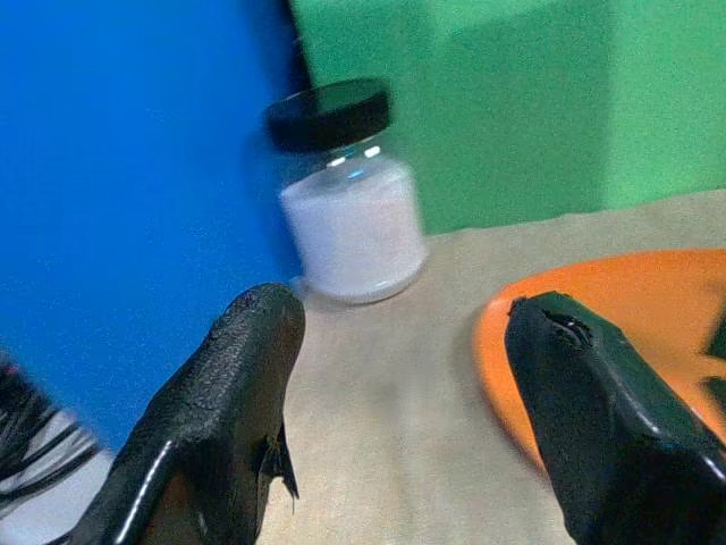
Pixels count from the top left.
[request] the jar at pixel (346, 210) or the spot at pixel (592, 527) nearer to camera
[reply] The spot at pixel (592, 527)
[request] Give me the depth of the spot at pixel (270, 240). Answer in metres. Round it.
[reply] ~0.36 metres
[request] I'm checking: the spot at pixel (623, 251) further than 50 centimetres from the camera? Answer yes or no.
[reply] No
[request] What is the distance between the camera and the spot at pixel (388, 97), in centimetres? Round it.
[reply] ~31 centimetres
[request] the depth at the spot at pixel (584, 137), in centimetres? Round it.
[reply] ~38 centimetres
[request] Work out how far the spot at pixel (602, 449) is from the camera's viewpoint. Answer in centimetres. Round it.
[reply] ~7 centimetres
